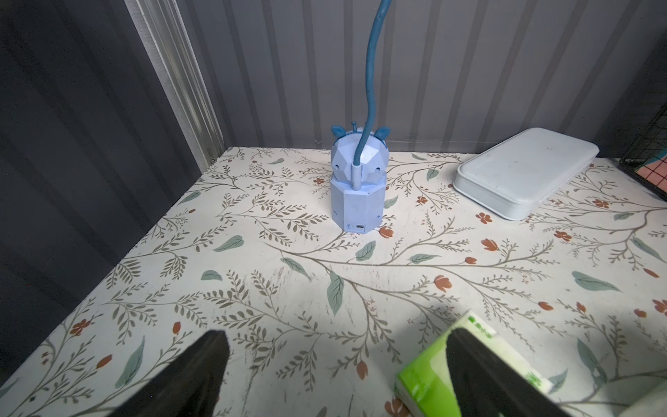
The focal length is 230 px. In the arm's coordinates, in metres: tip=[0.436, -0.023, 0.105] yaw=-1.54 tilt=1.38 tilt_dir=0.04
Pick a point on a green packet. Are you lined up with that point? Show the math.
Green packet: at (425, 388)
Where the gripper would land if lowered straight down: (342, 410)
Offset right in the picture ~ 0.049 m
Offset up in the picture ~ 0.002 m
Picture right, in the arm's axes = (cos(yaw), sin(yaw)) = (cos(-1.54), sin(-1.54)) = (0.031, -1.000)
Picture up, in the arm's axes = (-sin(yaw), cos(yaw)) = (1.000, 0.031)
Move = offset right * picture right + offset up * picture up = 0.049 * (0.031, -1.000) + 0.002 * (1.000, 0.031) = (0.004, -0.049) m
New position = tip + move = (0.436, -0.023) + (0.004, -0.049) = (0.440, -0.072) m
Distance to move = sqrt(0.004**2 + (-0.049)**2) = 0.049 m
Lined up (within 0.02 m)? 0.049 >= 0.02, so no
